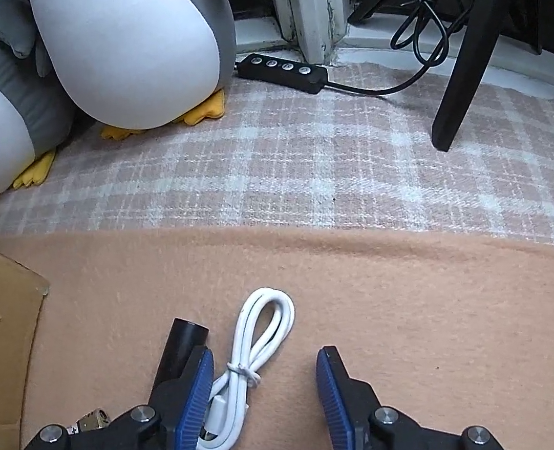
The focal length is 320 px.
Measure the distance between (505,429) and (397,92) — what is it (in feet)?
0.687

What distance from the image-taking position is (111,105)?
176 mm

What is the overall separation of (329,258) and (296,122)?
96 millimetres

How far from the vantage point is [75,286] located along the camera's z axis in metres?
0.162

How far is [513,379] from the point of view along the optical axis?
4.02 inches

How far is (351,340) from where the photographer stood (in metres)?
0.125

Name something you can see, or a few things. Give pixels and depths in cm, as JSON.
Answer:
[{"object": "felt mat", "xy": [467, 327], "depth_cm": 11.9}]

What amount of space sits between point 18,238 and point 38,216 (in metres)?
0.027

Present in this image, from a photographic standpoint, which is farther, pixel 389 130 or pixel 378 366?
pixel 389 130

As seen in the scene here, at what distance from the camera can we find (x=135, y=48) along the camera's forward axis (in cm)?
14.6

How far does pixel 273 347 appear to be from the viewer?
0.400ft

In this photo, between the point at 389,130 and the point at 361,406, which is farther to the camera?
the point at 389,130

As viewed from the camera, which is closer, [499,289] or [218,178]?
[499,289]

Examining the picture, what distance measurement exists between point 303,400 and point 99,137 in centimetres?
25.0

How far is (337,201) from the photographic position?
161 millimetres

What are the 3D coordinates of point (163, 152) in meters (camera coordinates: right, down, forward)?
(-0.076, -0.051, 0.203)

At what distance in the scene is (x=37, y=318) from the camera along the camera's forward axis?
152 millimetres

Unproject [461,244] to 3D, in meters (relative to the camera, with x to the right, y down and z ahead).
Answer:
(0.091, 0.007, 0.138)
